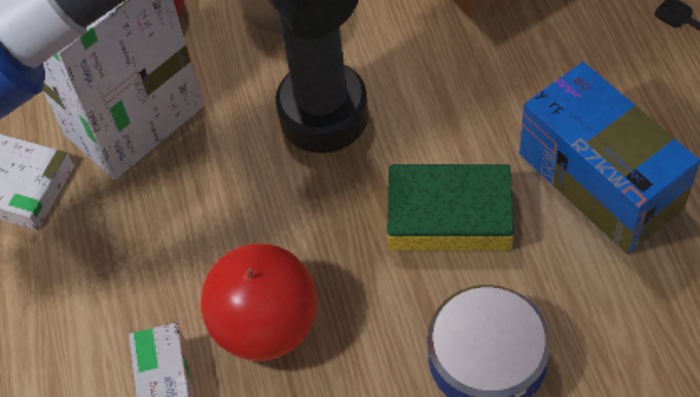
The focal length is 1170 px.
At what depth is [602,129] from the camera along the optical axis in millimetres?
856

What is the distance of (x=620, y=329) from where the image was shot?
85.1 centimetres

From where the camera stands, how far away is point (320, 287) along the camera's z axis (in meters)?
0.885

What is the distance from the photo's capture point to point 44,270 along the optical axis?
0.908m

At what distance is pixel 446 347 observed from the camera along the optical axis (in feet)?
2.674

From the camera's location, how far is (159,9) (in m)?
0.857

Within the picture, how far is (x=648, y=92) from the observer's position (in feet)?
3.133
